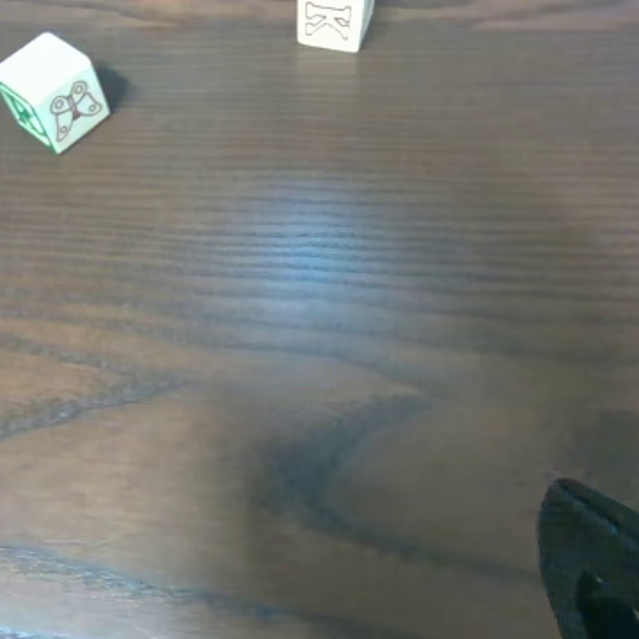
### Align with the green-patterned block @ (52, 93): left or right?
left

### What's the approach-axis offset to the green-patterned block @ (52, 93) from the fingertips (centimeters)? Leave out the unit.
16.4

